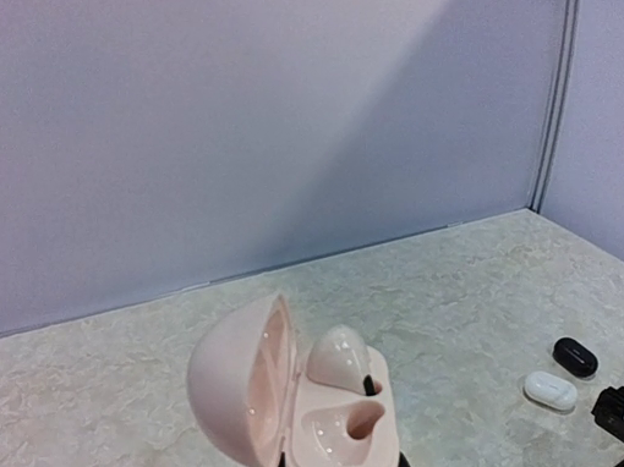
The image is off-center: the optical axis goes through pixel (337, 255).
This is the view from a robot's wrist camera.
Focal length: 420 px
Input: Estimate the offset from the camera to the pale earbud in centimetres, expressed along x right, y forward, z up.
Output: 0.0, 8.5, -2.1
